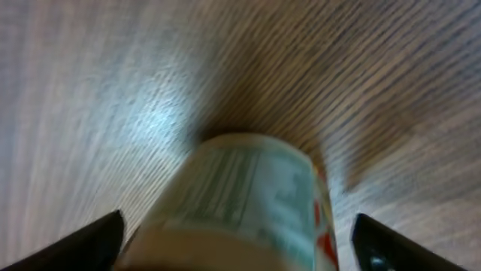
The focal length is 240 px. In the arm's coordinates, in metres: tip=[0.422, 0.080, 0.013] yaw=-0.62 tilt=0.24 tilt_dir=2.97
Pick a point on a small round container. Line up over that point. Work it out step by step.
Small round container: at (248, 196)
Spot straight below the gripper: (249, 182)
Gap right in the image ~ 0.006 m
Gap up in the image ~ 0.026 m (measured parallel to the ground, though from here the point appears below the landing spot)
Image right, in the arm's axes = (cos(yaw), sin(yaw)) = (cos(-0.62), sin(-0.62)) = (0.814, -0.581)
Image up, in the arm's axes = (-sin(yaw), cos(yaw)) = (0.581, 0.814)
Move = gap right * image right + gap up * image up = 0.006 * (0.814, -0.581) + 0.026 * (0.581, 0.814) = (0.020, 0.018) m
Goal = tip + move = (0.422, 0.080) + (0.020, 0.018) = (0.442, 0.098) m
Distance to move = sqrt(0.020**2 + 0.018**2) = 0.027 m
Already lined up (within 0.02 m)? 0.027 >= 0.02, so no
